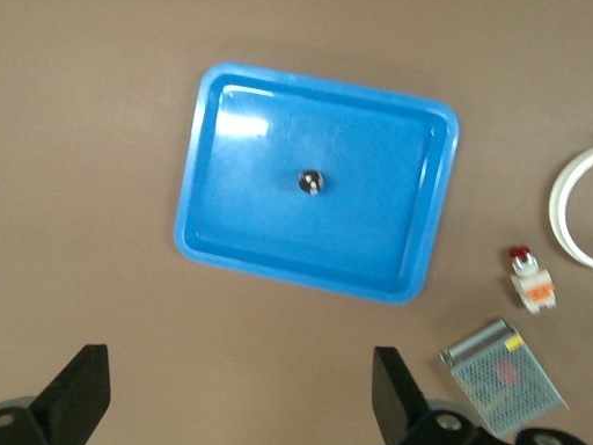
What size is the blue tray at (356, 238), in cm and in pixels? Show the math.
Physical span ≈ 33.3 cm
Opposite edges: (188, 155), (441, 207)
Apparent span = sqrt((441 - 188)^2 + (207 - 155)^2) = 258 px
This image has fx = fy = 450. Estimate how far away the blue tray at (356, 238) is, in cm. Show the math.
Depth = focal length * physical span / apparent span = 450 * 33.3 / 258 = 58.1 cm
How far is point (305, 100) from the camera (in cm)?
59.8
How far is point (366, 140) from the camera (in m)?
0.597
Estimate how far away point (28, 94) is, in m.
0.627
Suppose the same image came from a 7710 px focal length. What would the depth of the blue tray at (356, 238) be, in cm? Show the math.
Depth = focal length * physical span / apparent span = 7710 * 33.3 / 258 = 995.1 cm
